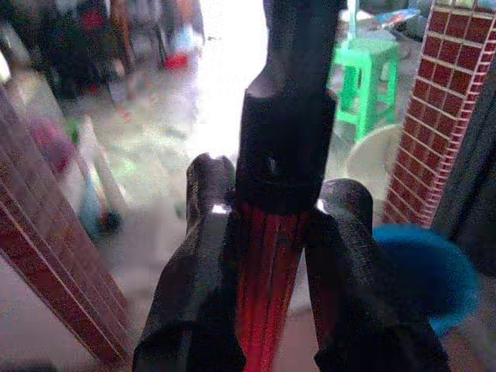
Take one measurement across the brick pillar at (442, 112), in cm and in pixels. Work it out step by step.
Real size ≈ 14.8 cm
Endpoints: (409, 105), (469, 119)
Size in the image = √((469 − 409)² + (119 − 105)²) = 62 px
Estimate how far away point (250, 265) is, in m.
0.09
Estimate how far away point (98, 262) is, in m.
0.77
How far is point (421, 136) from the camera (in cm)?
77.3
